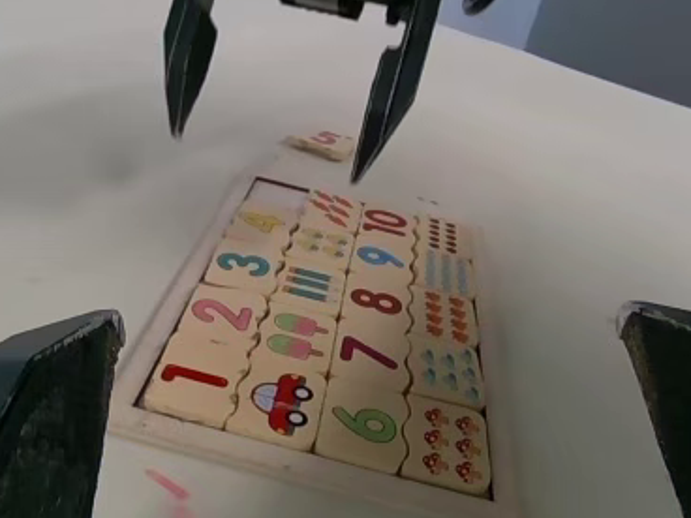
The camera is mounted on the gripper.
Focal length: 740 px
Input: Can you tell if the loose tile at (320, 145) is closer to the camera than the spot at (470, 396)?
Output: No
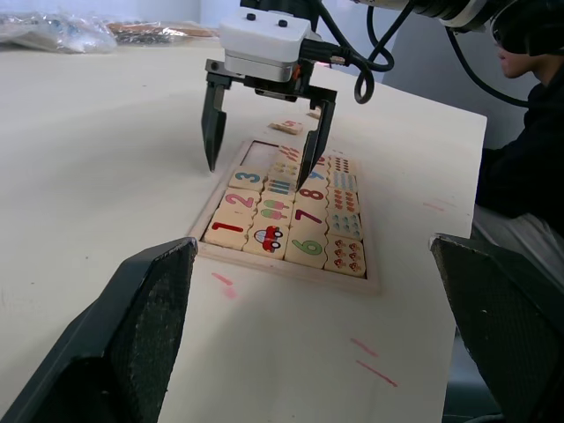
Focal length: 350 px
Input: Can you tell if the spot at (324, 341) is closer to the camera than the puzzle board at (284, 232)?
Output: Yes
